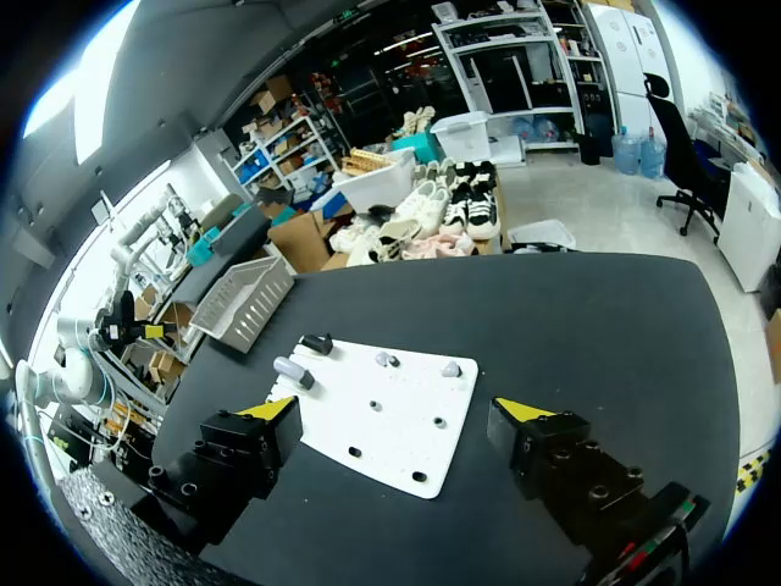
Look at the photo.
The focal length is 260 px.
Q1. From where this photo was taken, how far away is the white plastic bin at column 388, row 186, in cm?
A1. 115.2

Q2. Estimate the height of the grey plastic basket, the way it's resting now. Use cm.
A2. 8.0

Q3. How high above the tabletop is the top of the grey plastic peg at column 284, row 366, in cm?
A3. 6.0

